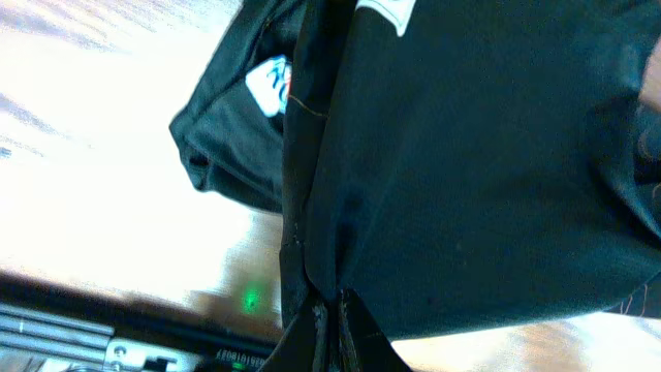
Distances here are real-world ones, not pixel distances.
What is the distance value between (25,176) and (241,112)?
14.9cm

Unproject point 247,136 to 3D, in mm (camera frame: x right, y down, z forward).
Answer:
(-48, -28, 186)

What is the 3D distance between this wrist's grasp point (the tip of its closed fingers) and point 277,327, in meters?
0.22

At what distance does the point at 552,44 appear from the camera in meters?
0.19

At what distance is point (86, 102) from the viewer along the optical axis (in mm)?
186

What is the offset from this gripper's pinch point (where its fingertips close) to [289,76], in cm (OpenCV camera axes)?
(-2.1, -8.8, 7.0)

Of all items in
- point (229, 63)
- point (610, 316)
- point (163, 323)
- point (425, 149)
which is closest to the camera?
point (229, 63)

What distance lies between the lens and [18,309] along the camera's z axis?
243 millimetres

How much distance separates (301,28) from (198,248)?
0.550 ft

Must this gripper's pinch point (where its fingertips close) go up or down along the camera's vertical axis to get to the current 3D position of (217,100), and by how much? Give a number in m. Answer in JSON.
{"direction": "up", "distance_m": 0.079}

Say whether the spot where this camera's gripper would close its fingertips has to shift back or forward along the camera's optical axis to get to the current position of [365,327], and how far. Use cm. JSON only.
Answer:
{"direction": "back", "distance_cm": 2.5}

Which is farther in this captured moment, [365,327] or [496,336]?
[496,336]

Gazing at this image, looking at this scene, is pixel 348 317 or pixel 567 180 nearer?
pixel 348 317

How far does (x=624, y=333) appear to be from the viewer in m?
0.33

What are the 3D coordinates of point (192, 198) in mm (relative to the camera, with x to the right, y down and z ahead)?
(-94, 8, 222)

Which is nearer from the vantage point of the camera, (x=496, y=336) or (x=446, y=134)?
(x=446, y=134)

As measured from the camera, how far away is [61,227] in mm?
228

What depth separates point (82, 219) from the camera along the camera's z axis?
22.5 centimetres

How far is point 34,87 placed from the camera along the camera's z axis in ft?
0.59

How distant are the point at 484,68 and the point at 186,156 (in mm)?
176

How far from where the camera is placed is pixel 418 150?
0.627 feet

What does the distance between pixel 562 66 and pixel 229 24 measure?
192 mm

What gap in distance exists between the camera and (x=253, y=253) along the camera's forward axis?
250 mm

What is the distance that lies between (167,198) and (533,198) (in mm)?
244

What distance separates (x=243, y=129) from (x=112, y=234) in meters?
0.13

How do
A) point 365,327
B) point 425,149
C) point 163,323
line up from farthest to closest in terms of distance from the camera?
point 163,323 → point 425,149 → point 365,327

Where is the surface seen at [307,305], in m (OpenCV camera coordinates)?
(-0.006, 0.028, 0.080)
